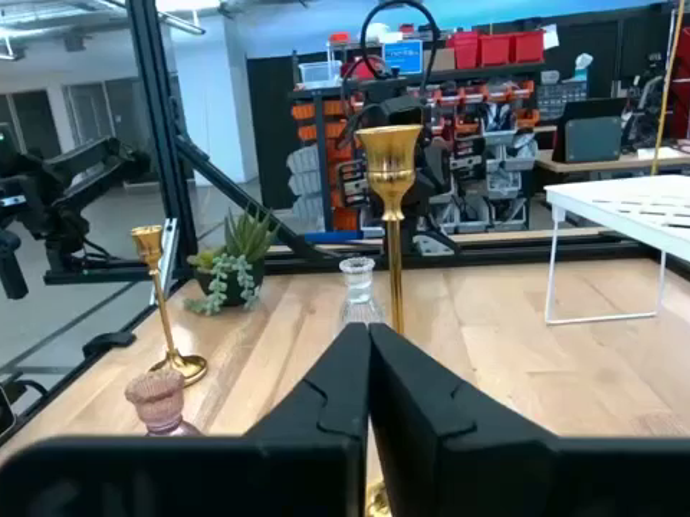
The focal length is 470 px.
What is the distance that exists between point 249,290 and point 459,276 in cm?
31.2

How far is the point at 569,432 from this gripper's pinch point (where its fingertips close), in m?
0.327

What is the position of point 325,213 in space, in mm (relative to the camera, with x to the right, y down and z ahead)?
(-129, -284, 2926)

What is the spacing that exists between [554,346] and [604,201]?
0.504ft

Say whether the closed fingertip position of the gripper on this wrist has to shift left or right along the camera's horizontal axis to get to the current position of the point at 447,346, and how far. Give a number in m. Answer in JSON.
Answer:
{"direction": "right", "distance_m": 0.105}

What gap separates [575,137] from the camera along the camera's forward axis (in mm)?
2128

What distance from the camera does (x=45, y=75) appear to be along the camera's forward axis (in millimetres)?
4290

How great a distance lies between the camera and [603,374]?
1.435 feet

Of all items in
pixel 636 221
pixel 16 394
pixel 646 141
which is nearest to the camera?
pixel 636 221

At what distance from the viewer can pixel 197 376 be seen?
1.561 ft

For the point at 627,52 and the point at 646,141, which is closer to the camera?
the point at 646,141

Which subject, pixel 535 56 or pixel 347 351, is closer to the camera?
pixel 347 351

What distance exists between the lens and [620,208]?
426 mm

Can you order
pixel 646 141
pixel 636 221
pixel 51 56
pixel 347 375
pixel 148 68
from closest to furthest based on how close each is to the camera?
1. pixel 347 375
2. pixel 636 221
3. pixel 148 68
4. pixel 646 141
5. pixel 51 56

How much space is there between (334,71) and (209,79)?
2577 mm

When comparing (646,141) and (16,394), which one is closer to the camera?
(16,394)

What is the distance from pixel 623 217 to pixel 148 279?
71.2 cm

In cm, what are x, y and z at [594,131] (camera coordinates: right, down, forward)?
(110.2, -56.4, 211.7)

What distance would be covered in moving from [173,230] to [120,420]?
399mm

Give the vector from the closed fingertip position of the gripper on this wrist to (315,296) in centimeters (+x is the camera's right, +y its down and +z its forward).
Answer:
(-4.8, 3.7, 56.7)

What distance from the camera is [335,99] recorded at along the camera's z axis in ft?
8.979

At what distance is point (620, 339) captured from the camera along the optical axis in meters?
0.494

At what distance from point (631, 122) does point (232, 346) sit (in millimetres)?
2499

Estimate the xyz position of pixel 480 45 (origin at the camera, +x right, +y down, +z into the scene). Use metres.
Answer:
(0.617, -0.977, 2.158)

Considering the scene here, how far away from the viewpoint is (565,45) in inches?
185.09

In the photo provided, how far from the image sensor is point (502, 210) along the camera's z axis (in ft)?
7.676

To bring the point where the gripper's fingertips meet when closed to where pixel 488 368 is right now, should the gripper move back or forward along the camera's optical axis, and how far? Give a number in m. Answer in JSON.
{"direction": "forward", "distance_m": 0.351}
